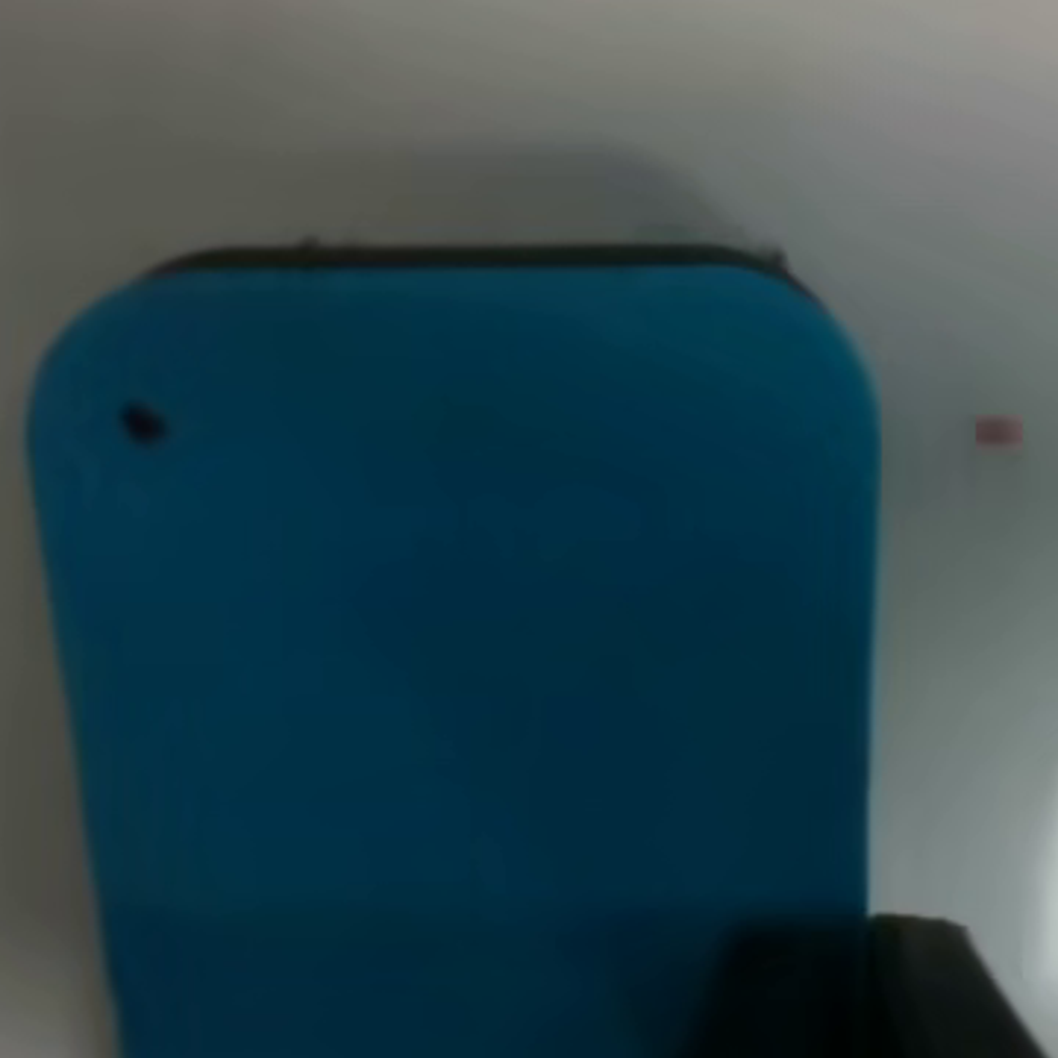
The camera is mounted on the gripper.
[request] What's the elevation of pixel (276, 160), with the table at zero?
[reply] around 0.0 cm
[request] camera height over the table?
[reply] around 11.6 cm
